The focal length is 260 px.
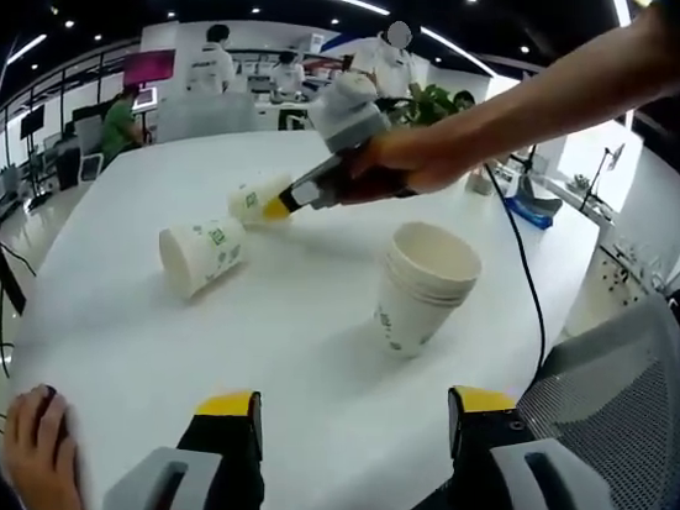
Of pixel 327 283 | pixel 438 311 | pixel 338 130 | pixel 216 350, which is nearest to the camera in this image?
pixel 438 311

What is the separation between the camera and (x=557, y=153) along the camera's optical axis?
3460mm

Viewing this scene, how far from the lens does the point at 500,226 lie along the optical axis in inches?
21.32

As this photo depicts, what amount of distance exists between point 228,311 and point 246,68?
15.491 feet

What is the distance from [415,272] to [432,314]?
0.125 feet

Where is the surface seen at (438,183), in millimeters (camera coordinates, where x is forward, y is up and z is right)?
(240, 72, 97)

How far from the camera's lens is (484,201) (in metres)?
0.672

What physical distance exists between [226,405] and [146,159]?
879 mm

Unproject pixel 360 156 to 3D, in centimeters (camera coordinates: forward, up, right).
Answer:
(24.3, 9.7, 2.0)

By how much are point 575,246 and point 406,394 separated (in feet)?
2.688

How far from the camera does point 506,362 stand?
22.6 centimetres

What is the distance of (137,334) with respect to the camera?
0.192m

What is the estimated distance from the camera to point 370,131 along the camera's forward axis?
0.751ft

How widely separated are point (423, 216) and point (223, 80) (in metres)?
2.212

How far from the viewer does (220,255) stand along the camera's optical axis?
240 mm

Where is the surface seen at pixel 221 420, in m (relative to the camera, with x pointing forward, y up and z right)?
(0.076, -0.061, -0.046)

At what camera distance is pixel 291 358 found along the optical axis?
0.210 metres

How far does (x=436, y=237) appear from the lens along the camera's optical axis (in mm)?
210

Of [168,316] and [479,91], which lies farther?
[479,91]

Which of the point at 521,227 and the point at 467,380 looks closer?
the point at 467,380

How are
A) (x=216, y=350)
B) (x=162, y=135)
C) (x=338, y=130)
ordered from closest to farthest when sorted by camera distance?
(x=216, y=350), (x=338, y=130), (x=162, y=135)

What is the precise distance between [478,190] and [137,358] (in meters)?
0.912

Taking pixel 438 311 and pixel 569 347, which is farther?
pixel 569 347
